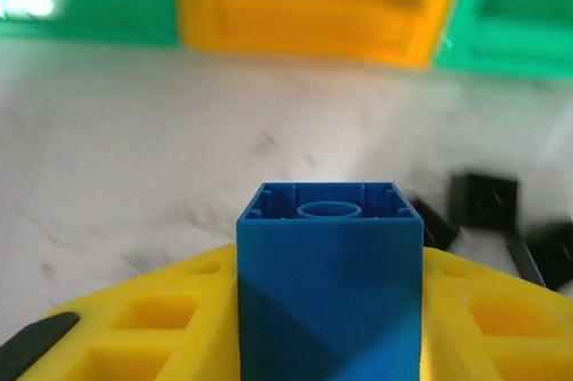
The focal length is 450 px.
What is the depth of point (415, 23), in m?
0.209
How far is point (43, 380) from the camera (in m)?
0.051
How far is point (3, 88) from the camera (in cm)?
21.6
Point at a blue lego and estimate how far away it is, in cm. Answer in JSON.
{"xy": [330, 252], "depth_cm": 7.6}
